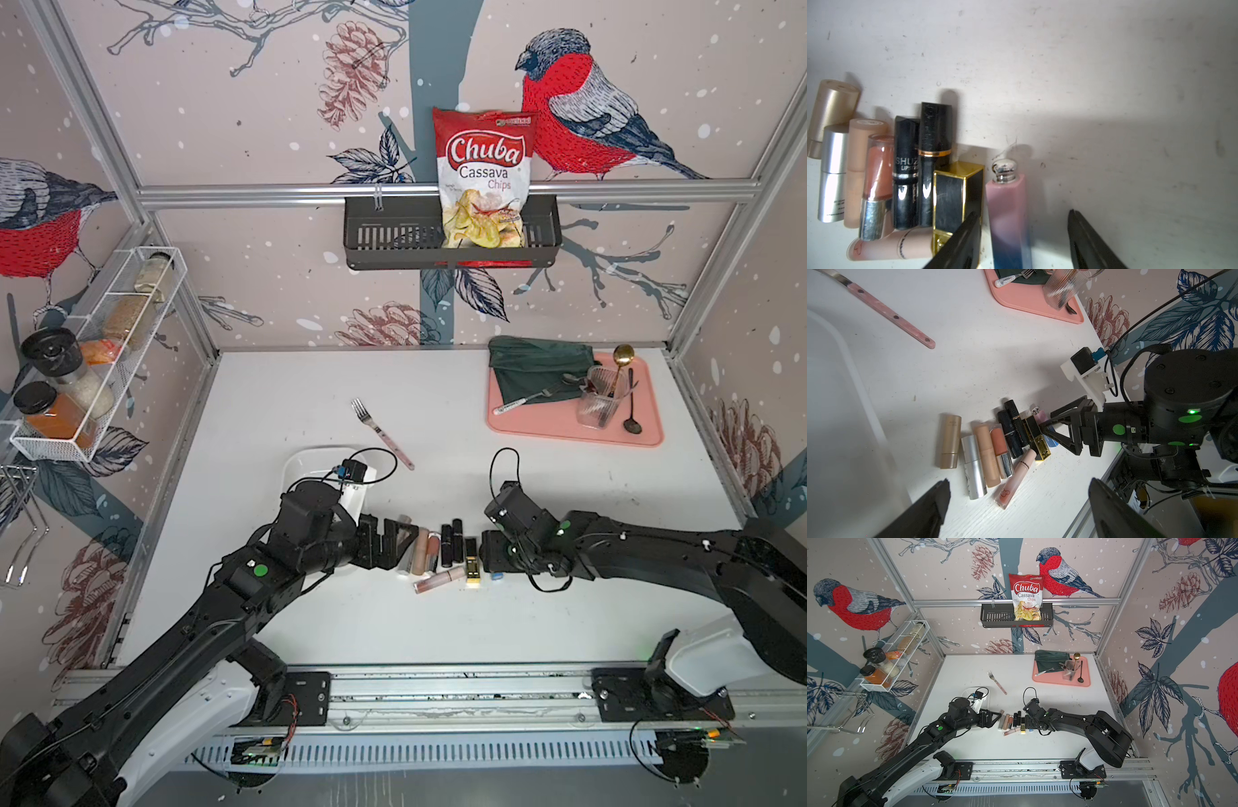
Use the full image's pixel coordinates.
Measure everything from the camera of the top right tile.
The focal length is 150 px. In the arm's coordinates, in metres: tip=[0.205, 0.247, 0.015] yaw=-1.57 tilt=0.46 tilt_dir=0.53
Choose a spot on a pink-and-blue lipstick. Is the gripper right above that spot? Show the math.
Pink-and-blue lipstick: at (1007, 210)
Going straight down, the gripper lands at: (1024, 219)
Gap right in the picture ≈ -0.007 m
Gap up in the picture ≈ 0.009 m
Picture right, in the arm's axes = (cos(yaw), sin(yaw)) = (cos(-1.57), sin(-1.57)) = (0.001, -1.000)
Picture up, in the arm's axes = (-sin(yaw), cos(yaw)) = (1.000, 0.001)
Move = gap right * picture right + gap up * picture up = -0.007 * (0.001, -1.000) + 0.009 * (1.000, 0.001) = (0.009, 0.007) m
Target = tip + move = (0.205, 0.247) + (0.009, 0.007) = (0.214, 0.254) m
Distance to move = sqrt(0.009^2 + 0.007^2) = 0.011 m
Lined up (within 0.02 m)? 0.011 < 0.02, so yes
